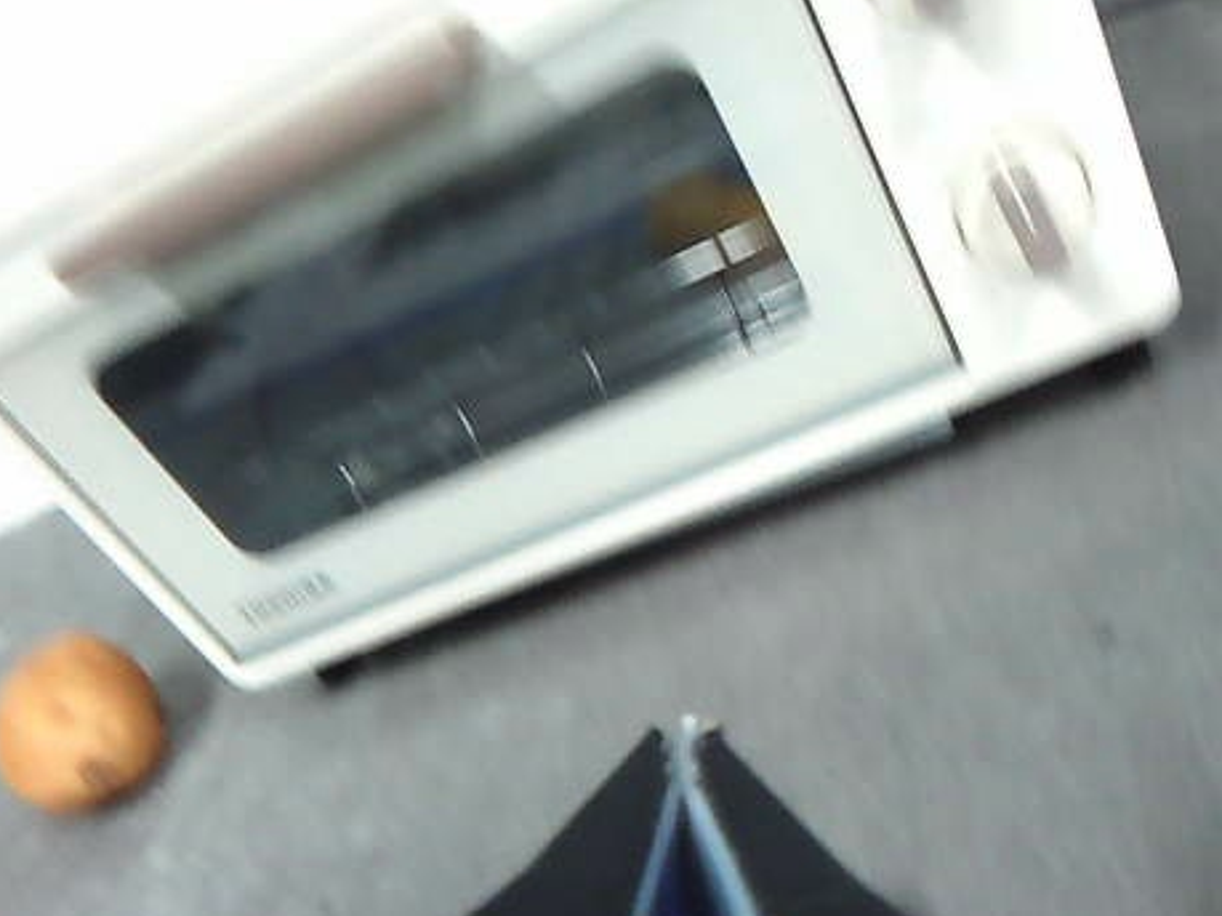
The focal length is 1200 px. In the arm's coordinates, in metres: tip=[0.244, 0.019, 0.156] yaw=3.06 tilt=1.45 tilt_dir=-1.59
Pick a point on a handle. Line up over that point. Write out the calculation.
Handle: at (275, 150)
Going straight down, the gripper lands: below the image
Error right in the image ≈ -0.091 m
Error up in the image ≈ 0.220 m
Image right, in the arm's axes = (cos(yaw), sin(yaw)) = (cos(3.06), sin(3.06)) = (-0.997, 0.082)
Image up, in the arm's axes = (-sin(yaw), cos(yaw)) = (-0.082, -0.997)
Move = error right × image right + error up × image up = -0.091 × (-0.997, 0.082) + 0.220 × (-0.082, -0.997) = (0.073, -0.227) m
Target = tip + move = (0.244, 0.019) + (0.073, -0.227) = (0.317, -0.208) m
Distance to move = √(0.073² + (-0.227)²) = 0.238 m
Lined up to begin with (within 0.02 m)? 0.238 ≥ 0.02, so no
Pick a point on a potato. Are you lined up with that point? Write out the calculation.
Potato: at (75, 722)
Going straight down, the gripper lands: below the image
Error right in the image ≈ -0.309 m
Error up in the image ≈ 0.276 m
Image right, in the arm's axes = (cos(yaw), sin(yaw)) = (cos(3.06), sin(3.06)) = (-0.997, 0.082)
Image up, in the arm's axes = (-sin(yaw), cos(yaw)) = (-0.082, -0.997)
Move = error right × image right + error up × image up = -0.309 × (-0.997, 0.082) + 0.276 × (-0.082, -0.997) = (0.285, -0.301) m
Target = tip + move = (0.244, 0.019) + (0.285, -0.301) = (0.529, -0.282) m
Distance to move = √(0.285² + (-0.301)²) = 0.415 m
Lined up (within 0.02 m)? 0.415 ≥ 0.02, so no
